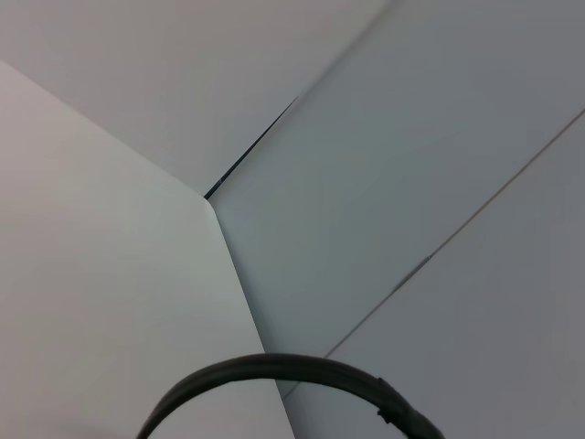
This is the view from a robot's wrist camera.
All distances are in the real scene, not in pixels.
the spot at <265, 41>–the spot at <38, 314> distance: 0.502 meters
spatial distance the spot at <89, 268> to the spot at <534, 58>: 0.466 meters
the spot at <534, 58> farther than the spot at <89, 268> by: 0.081 meters
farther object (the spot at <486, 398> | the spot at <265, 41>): The spot at <265, 41>
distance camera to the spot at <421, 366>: 0.480 meters
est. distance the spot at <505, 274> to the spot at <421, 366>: 0.105 meters
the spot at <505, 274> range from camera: 0.467 meters
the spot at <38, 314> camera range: 0.386 meters
